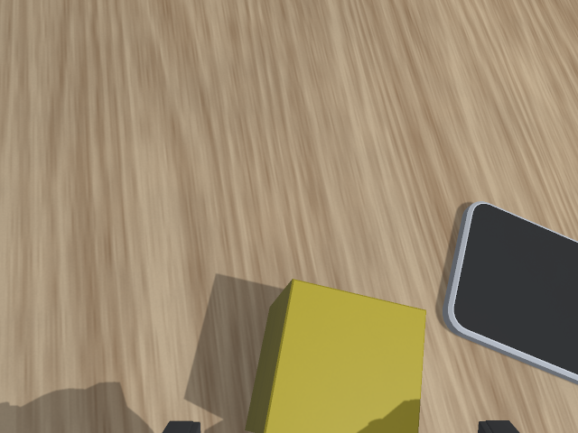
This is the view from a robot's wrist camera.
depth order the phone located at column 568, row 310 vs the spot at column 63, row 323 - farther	phone located at column 568, row 310
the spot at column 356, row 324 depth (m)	0.16
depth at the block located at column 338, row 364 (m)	0.15
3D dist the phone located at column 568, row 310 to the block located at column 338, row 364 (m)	0.13
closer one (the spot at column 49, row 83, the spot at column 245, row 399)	spot at column 245, row 399
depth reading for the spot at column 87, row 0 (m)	0.24
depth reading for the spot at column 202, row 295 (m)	0.20
